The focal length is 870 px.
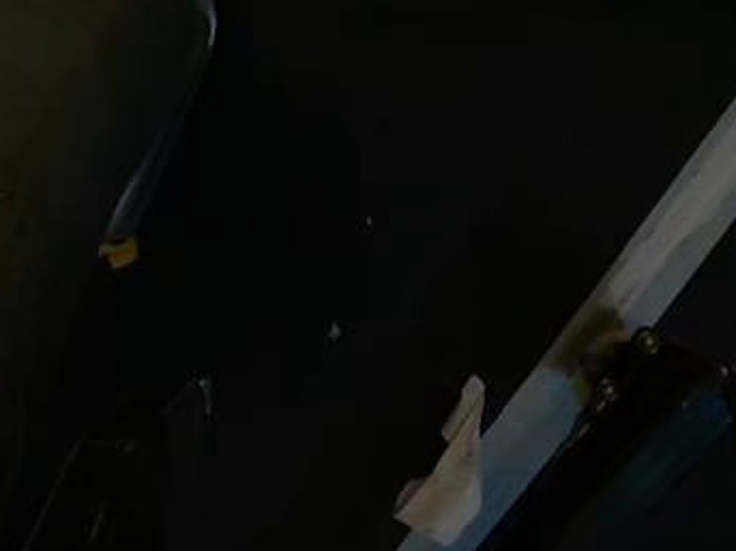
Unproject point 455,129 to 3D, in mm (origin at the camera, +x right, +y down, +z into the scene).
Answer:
(56, -92, 556)

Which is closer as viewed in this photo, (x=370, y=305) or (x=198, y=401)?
(x=198, y=401)

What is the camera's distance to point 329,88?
1.805 feet

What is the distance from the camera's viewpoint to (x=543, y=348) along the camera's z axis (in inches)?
23.94

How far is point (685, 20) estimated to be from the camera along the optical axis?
53.2 centimetres

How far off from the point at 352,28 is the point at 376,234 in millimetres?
133

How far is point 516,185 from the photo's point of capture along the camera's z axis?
1.864ft

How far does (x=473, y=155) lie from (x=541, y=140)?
0.045 m

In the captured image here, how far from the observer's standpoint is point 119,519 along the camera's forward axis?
0.079 m

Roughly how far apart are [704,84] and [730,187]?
0.069 m

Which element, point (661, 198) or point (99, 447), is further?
point (661, 198)

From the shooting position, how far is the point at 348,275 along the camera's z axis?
59.2cm

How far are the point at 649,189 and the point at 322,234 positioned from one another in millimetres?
215

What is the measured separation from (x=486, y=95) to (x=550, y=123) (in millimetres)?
45

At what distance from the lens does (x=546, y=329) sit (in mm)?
603

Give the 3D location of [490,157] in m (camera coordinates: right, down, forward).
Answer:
(0.078, -0.076, 0.562)

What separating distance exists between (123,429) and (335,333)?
0.519 metres

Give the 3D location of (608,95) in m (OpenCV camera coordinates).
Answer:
(0.151, -0.113, 0.547)

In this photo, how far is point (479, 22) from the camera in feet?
1.750

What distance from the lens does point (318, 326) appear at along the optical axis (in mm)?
604
